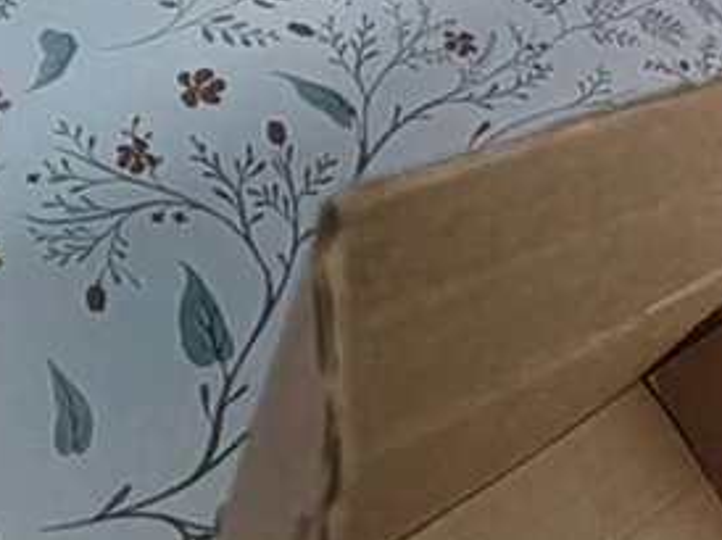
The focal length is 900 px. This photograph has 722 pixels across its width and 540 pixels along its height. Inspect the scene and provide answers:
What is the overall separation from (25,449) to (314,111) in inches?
5.72

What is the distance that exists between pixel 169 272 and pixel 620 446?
14.3 centimetres

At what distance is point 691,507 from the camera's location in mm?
259

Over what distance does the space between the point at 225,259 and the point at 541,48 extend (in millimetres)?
166

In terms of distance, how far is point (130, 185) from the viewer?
0.261m

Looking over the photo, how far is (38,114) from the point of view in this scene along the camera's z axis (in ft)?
0.862

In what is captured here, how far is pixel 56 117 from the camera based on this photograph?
0.264m

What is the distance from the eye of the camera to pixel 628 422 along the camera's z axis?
264 millimetres

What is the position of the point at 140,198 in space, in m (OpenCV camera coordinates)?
(-0.065, -0.021, 0.259)

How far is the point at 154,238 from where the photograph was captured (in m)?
0.254

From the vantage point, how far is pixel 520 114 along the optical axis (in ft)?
1.061

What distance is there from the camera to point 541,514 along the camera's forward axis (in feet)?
0.792

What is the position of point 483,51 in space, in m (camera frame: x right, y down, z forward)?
(0.048, -0.083, 0.334)

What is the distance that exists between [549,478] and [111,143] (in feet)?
0.536

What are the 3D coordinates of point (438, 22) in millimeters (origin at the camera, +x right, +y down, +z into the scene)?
(31, -94, 335)

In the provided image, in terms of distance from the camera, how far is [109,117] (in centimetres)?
27.0

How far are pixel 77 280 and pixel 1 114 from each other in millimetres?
63

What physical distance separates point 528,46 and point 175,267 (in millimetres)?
174
